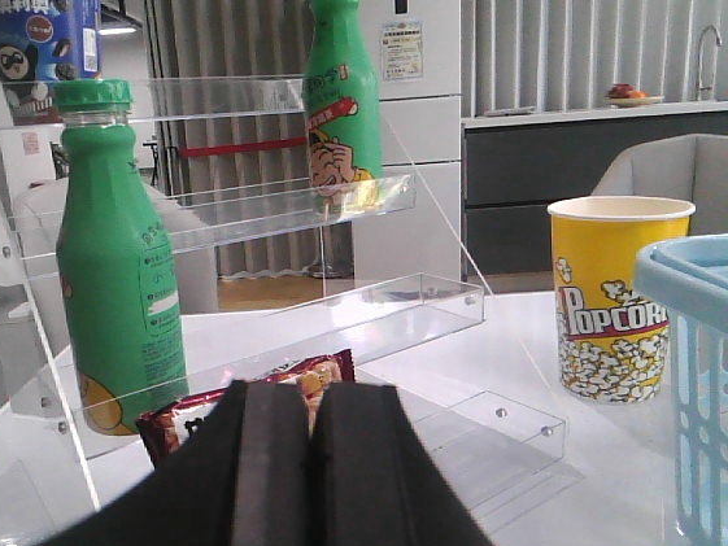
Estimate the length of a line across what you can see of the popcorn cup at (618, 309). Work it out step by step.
Actual size: about 20.0 cm
Edge pixels: (616, 404), (621, 196)
Apparent size = sqrt((621 - 616)^2 + (404 - 196)^2) = 208 px
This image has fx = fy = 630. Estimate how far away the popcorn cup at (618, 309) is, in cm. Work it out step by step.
Depth = focal length * actual size / apparent size = 630 * 20.0 / 208 = 60.6 cm
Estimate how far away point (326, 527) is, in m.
0.07
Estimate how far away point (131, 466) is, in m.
0.55
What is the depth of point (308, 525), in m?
0.08
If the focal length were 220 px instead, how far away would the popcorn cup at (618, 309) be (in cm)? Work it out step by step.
Depth = focal length * actual size / apparent size = 220 * 20.0 / 208 = 21.2 cm
